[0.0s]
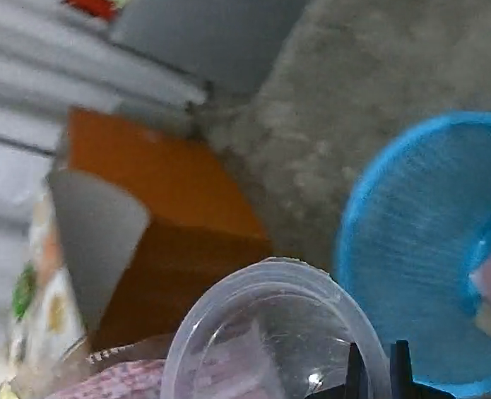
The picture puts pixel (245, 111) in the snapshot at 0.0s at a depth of 1.12 metres.
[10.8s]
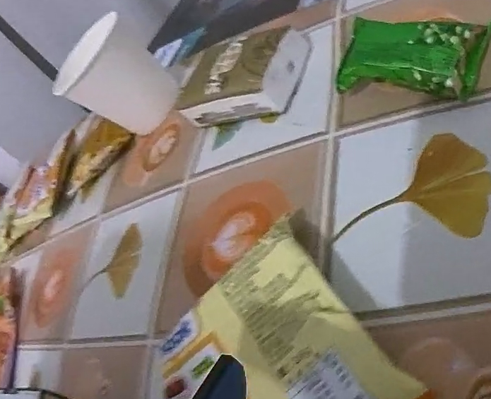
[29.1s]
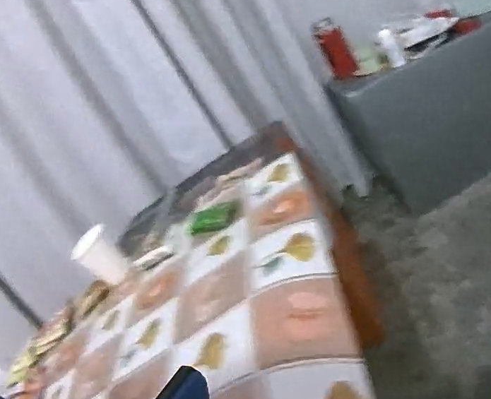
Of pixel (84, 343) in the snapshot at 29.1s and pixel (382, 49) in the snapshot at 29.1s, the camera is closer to pixel (84, 343) in the snapshot at 29.1s.
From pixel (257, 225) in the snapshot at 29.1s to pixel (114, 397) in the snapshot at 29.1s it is 0.25 metres.
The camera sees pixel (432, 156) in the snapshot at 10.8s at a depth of 0.17 metres.
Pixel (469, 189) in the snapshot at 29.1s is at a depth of 1.09 metres.
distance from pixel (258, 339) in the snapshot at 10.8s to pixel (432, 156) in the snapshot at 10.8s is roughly 0.10 metres
